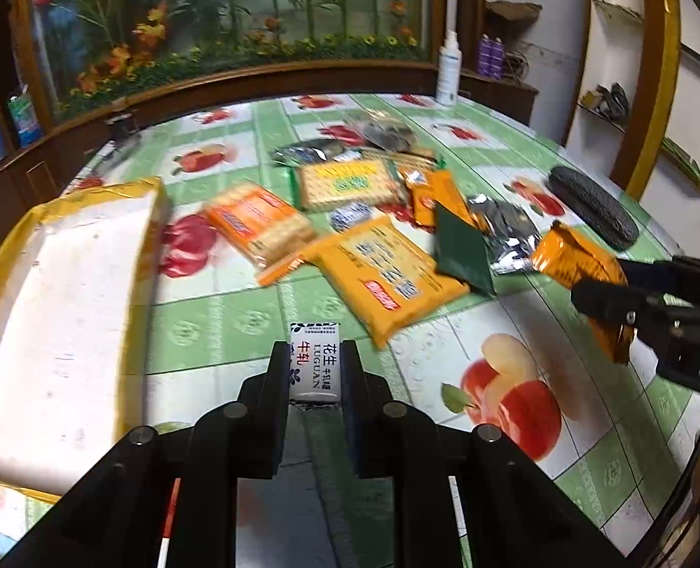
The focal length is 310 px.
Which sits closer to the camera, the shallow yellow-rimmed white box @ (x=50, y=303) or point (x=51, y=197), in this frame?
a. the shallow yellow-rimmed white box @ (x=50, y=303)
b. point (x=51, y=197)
a. the shallow yellow-rimmed white box @ (x=50, y=303)
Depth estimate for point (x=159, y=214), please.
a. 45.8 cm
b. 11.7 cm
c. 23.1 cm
c. 23.1 cm
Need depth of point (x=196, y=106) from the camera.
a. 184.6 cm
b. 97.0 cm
b. 97.0 cm
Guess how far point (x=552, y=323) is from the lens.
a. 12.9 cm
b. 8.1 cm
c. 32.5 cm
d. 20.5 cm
d. 20.5 cm
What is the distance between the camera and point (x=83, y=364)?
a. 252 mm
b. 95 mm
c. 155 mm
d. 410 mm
c. 155 mm
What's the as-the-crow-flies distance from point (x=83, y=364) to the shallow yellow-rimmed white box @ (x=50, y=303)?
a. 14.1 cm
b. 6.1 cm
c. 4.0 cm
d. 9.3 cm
d. 9.3 cm
